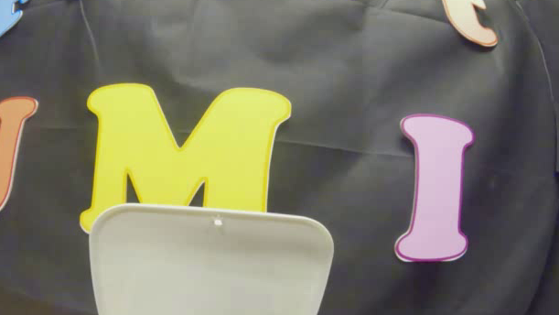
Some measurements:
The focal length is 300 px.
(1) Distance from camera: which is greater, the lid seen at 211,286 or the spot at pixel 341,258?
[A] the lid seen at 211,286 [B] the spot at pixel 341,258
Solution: [B]
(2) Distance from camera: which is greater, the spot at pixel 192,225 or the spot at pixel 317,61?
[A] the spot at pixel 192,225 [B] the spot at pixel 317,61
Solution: [B]
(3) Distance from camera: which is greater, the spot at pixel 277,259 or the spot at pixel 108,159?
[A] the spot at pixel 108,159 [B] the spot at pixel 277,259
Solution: [A]
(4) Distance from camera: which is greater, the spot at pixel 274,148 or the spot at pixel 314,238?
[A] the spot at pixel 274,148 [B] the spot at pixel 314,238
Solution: [A]
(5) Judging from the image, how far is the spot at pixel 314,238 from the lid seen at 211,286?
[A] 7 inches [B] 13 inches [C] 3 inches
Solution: [C]
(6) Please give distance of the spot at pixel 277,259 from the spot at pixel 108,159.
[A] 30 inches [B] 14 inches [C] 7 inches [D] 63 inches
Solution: [B]
